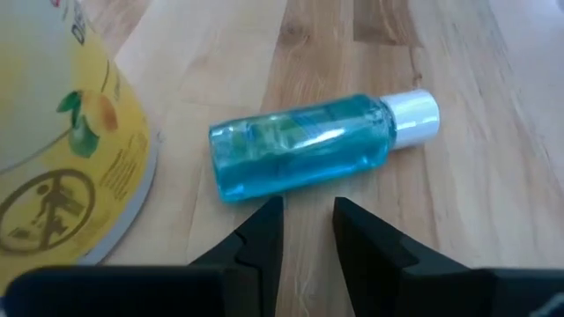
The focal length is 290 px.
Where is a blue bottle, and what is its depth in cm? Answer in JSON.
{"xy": [280, 151], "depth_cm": 10.2}
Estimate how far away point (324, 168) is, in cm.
10.6
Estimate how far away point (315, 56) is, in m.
0.155
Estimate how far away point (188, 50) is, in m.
0.157
